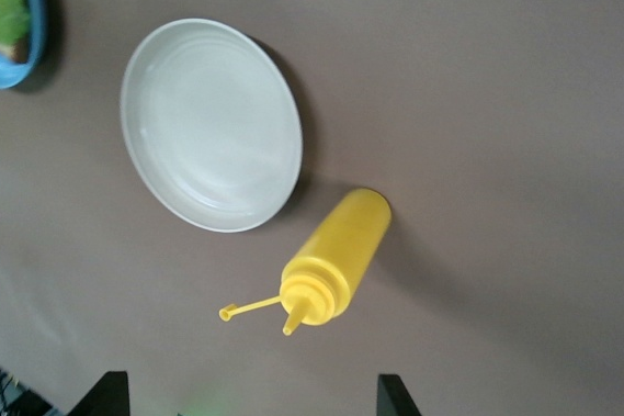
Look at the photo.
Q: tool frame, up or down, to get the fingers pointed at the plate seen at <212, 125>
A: Up.
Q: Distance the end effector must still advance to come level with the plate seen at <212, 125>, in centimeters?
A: 26.9 centimeters.
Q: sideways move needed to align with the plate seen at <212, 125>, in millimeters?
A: Left: 57 millimeters.
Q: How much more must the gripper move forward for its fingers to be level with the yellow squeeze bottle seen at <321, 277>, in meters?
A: 0.106 meters.
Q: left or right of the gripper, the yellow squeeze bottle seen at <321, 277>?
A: Right.
